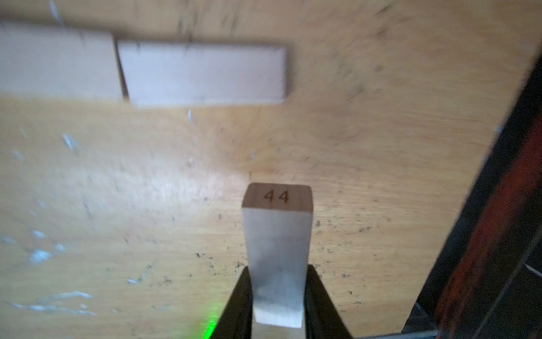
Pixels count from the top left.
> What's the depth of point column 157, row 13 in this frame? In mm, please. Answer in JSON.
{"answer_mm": 107}
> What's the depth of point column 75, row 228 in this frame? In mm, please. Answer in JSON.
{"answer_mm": 136}
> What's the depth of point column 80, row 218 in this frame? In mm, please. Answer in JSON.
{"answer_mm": 134}
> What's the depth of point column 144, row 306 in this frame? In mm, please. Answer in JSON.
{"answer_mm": 168}
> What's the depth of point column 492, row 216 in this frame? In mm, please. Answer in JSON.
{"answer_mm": 219}
